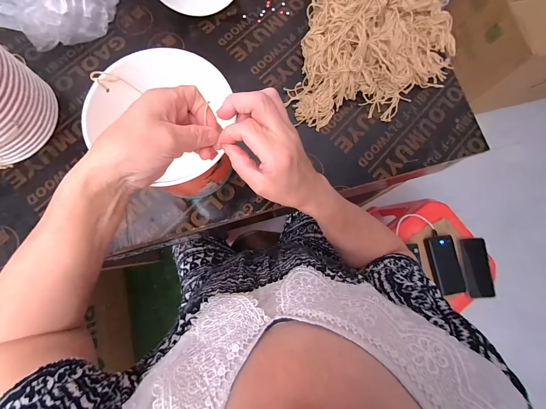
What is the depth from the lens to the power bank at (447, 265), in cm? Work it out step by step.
Opposite edges: (435, 235), (452, 295)
Real size parallel to the image plane ≈ 17.1 cm
Apparent size = sqrt((452 - 435)^2 + (295 - 235)^2) = 62 px
Focal length ≈ 260 px
Depth = focal length * real size / apparent size = 260 * 17.1 / 62 = 71.7 cm
